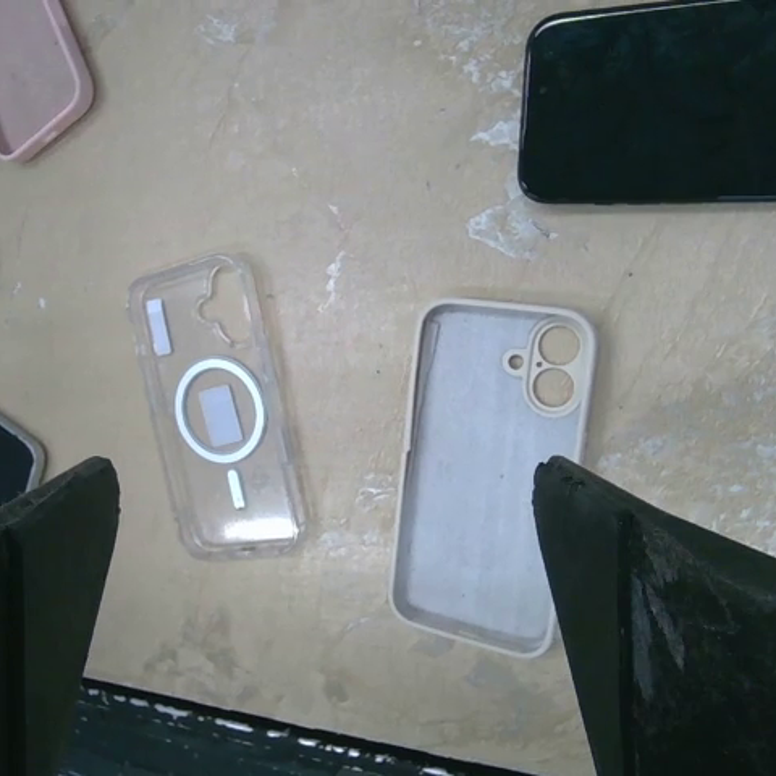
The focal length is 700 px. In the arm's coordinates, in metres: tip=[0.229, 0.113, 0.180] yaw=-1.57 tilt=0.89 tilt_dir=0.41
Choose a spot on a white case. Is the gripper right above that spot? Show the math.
White case: at (484, 432)
Going straight down, the gripper lands at: (504, 399)
Gap right in the image ≈ -0.009 m
Gap up in the image ≈ -0.015 m
Image right, in the arm's axes = (cos(yaw), sin(yaw)) = (cos(-1.57), sin(-1.57)) = (0.001, -1.000)
Image up, in the arm's axes = (-sin(yaw), cos(yaw)) = (1.000, 0.001)
Move = gap right * image right + gap up * image up = -0.009 * (0.001, -1.000) + (-0.015) * (1.000, 0.001) = (-0.015, 0.009) m
Target = tip + move = (0.229, 0.113) + (-0.015, 0.009) = (0.214, 0.122) m
Length of the move = sqrt((-0.015)^2 + 0.009^2) = 0.017 m
Lined up (within 0.02 m)? 0.017 < 0.02, so yes
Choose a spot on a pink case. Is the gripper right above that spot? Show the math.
Pink case: at (13, 41)
Going straight down, the gripper lands at: (504, 399)
Gap right in the image ≈ -0.275 m
Gap up in the image ≈ 0.192 m
Image right, in the arm's axes = (cos(yaw), sin(yaw)) = (cos(-1.57), sin(-1.57)) = (0.001, -1.000)
Image up, in the arm's axes = (-sin(yaw), cos(yaw)) = (1.000, 0.001)
Move = gap right * image right + gap up * image up = -0.275 * (0.001, -1.000) + 0.192 * (1.000, 0.001) = (0.192, 0.275) m
Target = tip + move = (0.229, 0.113) + (0.192, 0.275) = (0.421, 0.388) m
Length of the move = sqrt(0.192^2 + 0.275^2) = 0.335 m
Lined up (within 0.02 m)? 0.335 >= 0.02, so no
